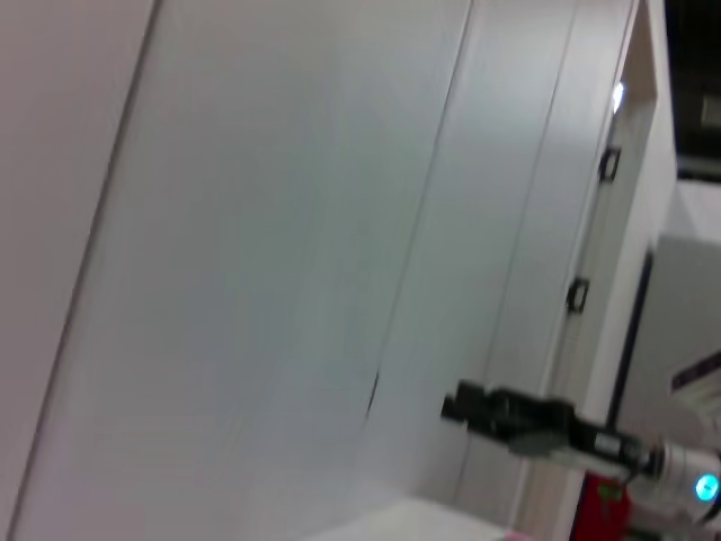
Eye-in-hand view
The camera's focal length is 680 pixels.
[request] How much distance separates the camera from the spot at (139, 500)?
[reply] Depth: 17.2 in.
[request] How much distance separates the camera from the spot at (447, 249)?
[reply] Depth: 30.1 in.
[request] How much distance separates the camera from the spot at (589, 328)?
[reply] Depth: 51.8 in.
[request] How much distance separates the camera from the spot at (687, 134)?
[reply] Depth: 101.9 in.
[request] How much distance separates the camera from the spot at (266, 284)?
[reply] Depth: 19.8 in.
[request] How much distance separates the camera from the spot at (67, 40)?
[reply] Depth: 13.3 in.
